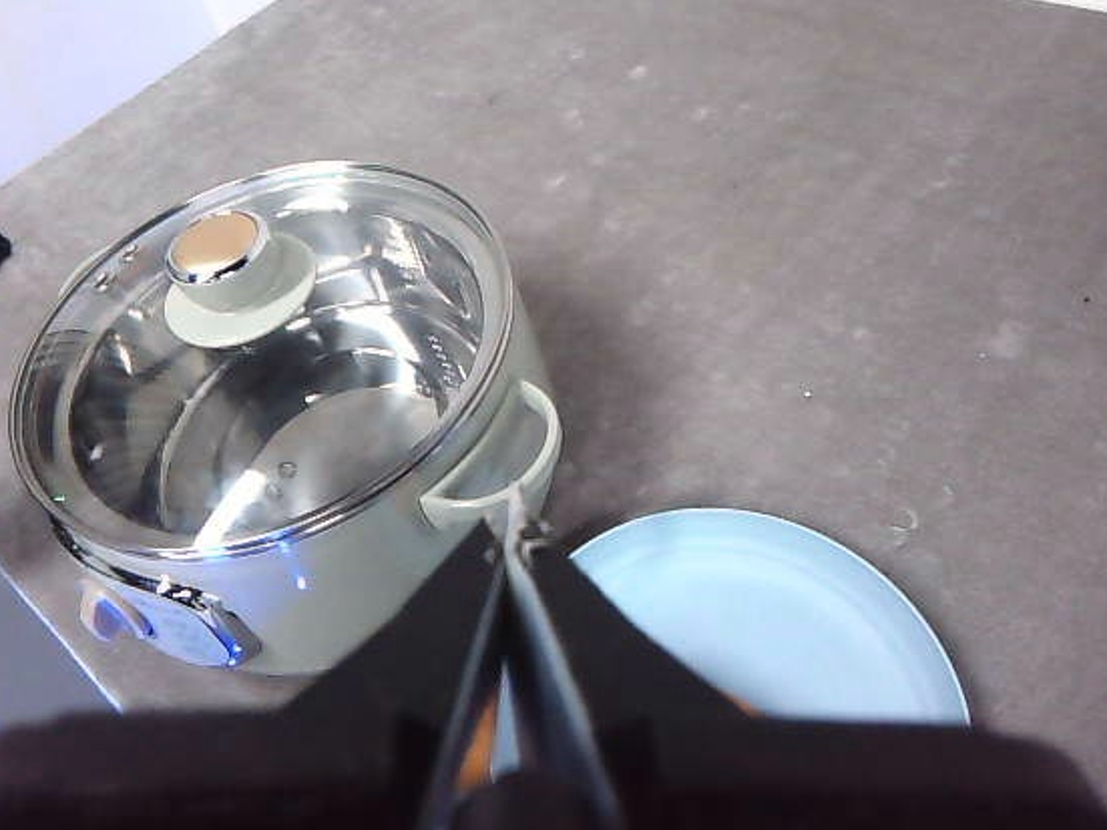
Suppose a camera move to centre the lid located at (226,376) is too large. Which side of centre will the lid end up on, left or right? Right.
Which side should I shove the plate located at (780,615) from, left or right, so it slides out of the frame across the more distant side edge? Right.
